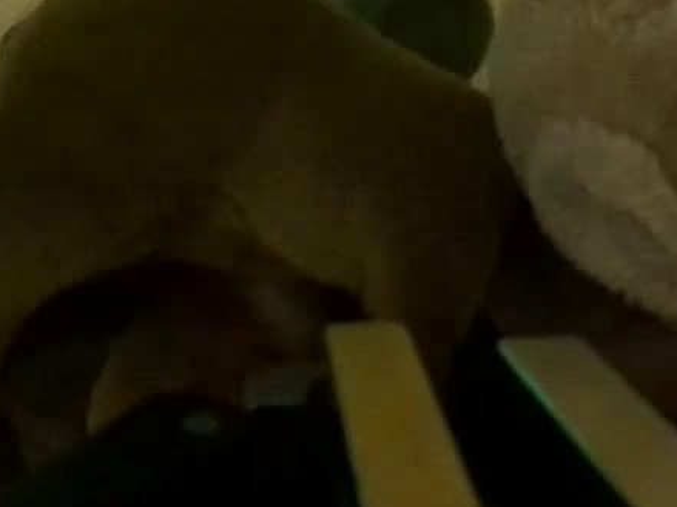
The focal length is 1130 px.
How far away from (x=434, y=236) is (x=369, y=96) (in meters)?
0.02

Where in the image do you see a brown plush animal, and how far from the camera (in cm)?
(330, 168), 14.5 cm

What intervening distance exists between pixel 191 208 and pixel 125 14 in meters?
0.03

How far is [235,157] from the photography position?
0.15 meters

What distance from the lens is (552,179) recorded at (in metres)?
0.14

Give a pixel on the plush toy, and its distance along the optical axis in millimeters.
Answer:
[199, 108], 146 millimeters

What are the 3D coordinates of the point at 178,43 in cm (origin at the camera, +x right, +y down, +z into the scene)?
(-2.1, -2.7, 14.5)

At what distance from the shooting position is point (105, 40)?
0.14 meters

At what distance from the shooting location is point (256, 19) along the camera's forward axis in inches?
5.79

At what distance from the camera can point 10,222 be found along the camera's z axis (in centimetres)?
14.3

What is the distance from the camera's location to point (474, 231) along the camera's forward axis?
14.5cm

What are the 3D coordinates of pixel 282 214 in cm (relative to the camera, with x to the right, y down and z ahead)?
(-0.7, -0.5, 14.6)

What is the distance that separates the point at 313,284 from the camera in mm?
152

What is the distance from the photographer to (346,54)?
0.15 m

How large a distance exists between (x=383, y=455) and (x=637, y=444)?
0.03m

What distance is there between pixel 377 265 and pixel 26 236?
0.04m
